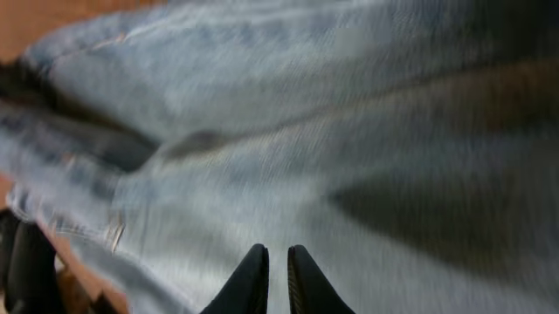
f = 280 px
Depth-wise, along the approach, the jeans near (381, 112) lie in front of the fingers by 2.1 centimetres.
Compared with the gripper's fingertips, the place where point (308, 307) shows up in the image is lower.
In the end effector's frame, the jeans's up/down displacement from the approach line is 4.5 centimetres up.
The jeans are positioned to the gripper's right.
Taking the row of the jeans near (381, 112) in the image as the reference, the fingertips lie below it.
